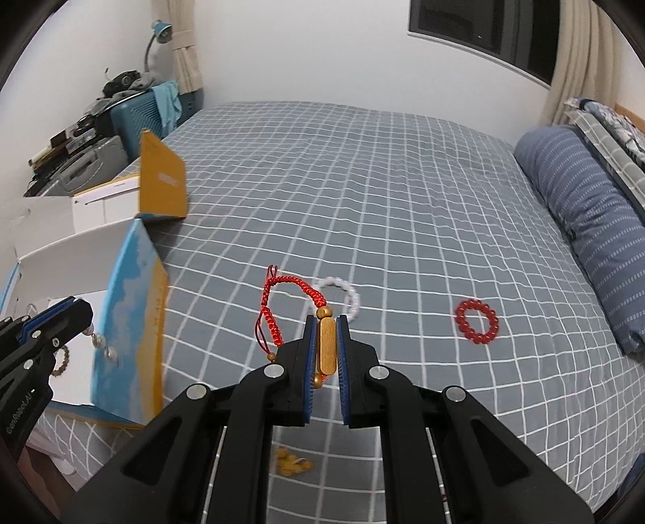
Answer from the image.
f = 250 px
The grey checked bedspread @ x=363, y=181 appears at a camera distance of 22.0 in.
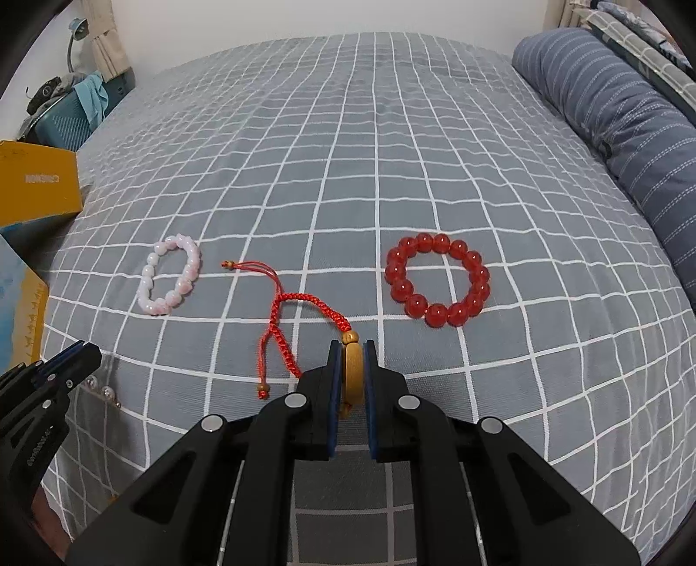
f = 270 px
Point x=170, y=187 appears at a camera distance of 9.7 in.
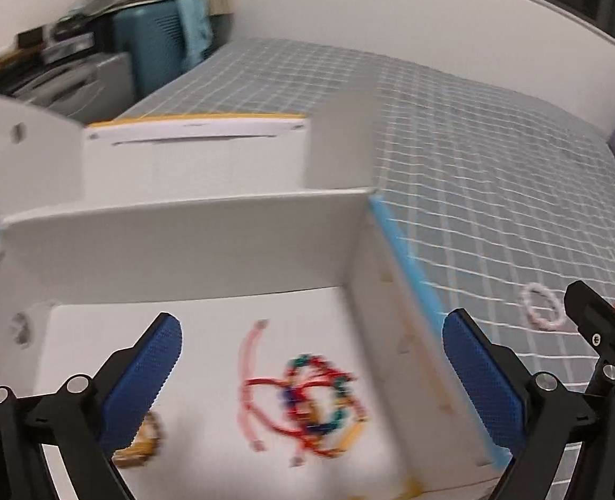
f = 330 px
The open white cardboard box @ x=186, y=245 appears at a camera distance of 10.0 in.
